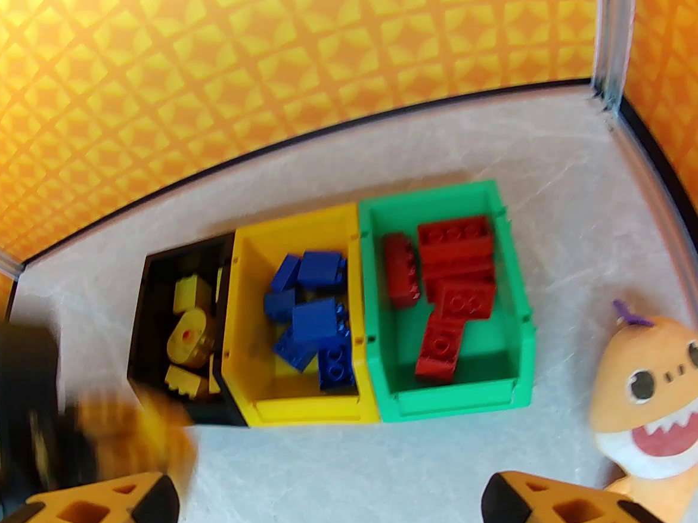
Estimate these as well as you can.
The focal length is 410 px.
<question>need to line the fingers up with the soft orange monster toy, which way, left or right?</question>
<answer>right</answer>
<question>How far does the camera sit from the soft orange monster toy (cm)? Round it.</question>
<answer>19 cm</answer>
